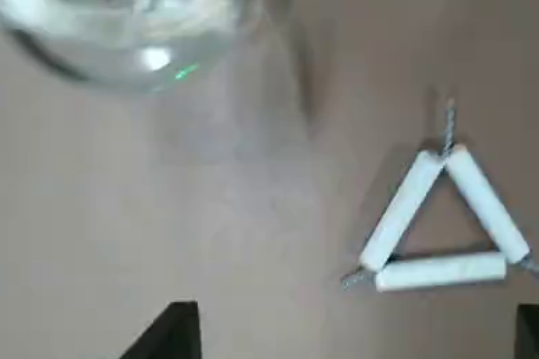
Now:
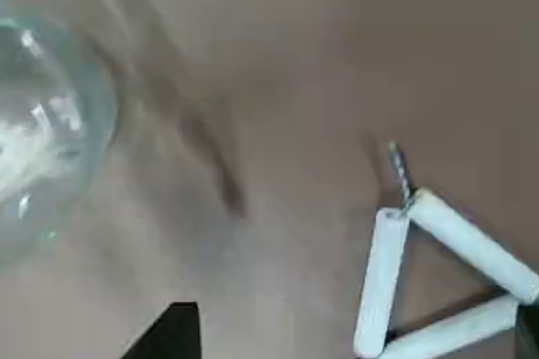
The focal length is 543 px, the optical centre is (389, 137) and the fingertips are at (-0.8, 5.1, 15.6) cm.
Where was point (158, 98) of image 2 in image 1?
[276, 4]
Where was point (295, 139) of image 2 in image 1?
[374, 74]
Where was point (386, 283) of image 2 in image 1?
[405, 213]
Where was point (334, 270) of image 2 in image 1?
[366, 189]
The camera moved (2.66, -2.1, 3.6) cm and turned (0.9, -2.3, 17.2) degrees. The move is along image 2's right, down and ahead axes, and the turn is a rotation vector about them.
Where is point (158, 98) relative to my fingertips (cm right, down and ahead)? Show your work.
Same point in image 1: (276, 4)
Lens distortion: small
Corrected for the turn = (276, 4) rotated by (-0.9, 2.3, -17.2) degrees = (266, 50)
Disparity in x = 266 - 158 = 108 px
Pixels from centre = 266 - 389 = -123 px
Depth = (focal length × move right - pixels from centre × move ahead) / disparity = (543 × 2.66 - (-123) × 3.6) / 108 = (1444.38 - (-442.8)) / 108 = 1887.18 / 108 = 17.5 cm
Right of the camera = (x - centre x) × depth / focal length = (158 - 389) × 17.5 / 543 = -7.4 cm
Down from the camera = (y - centre y) × depth / focal length = (98 - 137) × 17.5 / 543 = -1.3 cm
Offset = (right, down, depth) - fingertips = (-7.4, -1.3, 17.5) - (-0.8, 5.1, 15.6) = (-6.6, -6.4, 1.9) cm
Between the fingers? no
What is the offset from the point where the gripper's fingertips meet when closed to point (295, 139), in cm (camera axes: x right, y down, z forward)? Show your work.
Same point in image 1: (374, 74)
Lens distortion: small
Corrected for the turn = (374, 74) rotated by (-0.9, 2.3, -17.2) degrees = (379, 87)
Disparity in x = 379 - 295 = 84 px
Pixels from centre = 379 - 389 = -10 px
Depth = (focal length × move right - pixels from centre × move ahead) / disparity = (543 × 2.66 - (-10) × 3.6) / 84 = (1444.38 - (-36)) / 84 = 1480.38 / 84 = 17.6 cm
Right of the camera = (x - centre x) × depth / focal length = (295 - 389) × 17.6 / 543 = -3.0 cm
Down from the camera = (y - centre y) × depth / focal length = (139 - 137) × 17.6 / 543 = 0.1 cm
Offset = (right, down, depth) - fingertips = (-3.0, 0.1, 17.6) - (-0.8, 5.1, 15.6) = (-2.2, -5.0, 2.0) cm
Between the fingers? no
